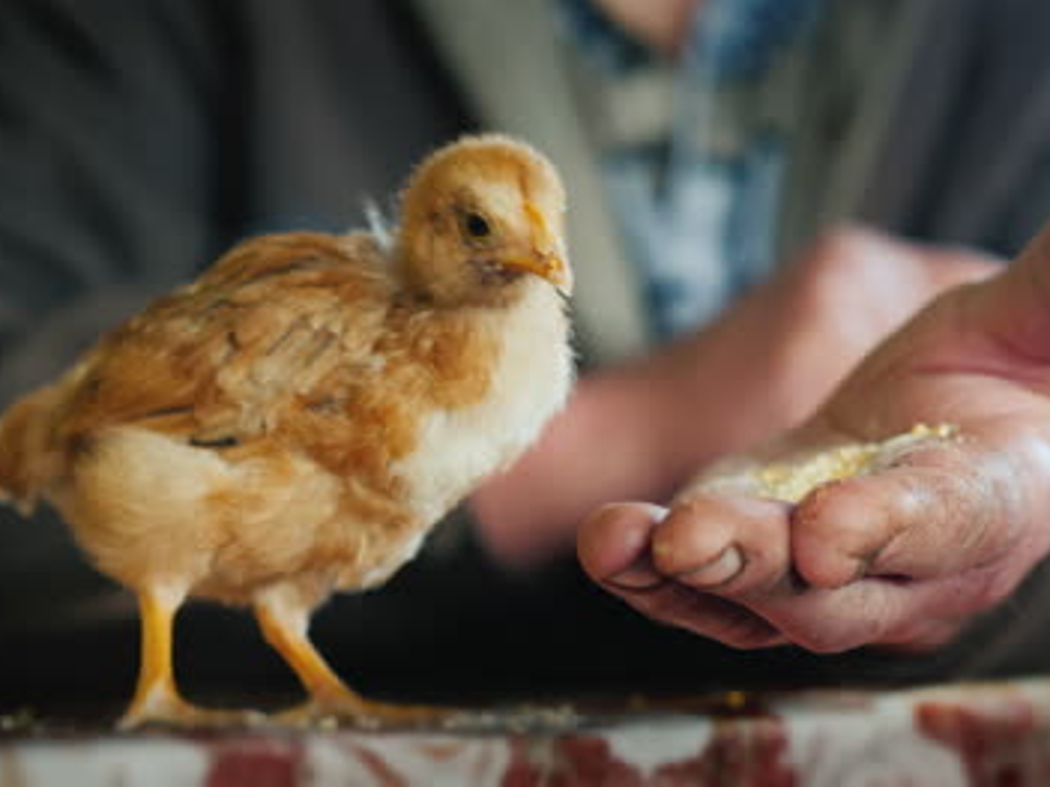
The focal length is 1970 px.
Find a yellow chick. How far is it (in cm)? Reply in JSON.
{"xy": [306, 411], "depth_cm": 38.0}
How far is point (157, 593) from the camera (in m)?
0.39
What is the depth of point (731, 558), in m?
0.35
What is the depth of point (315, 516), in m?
0.38
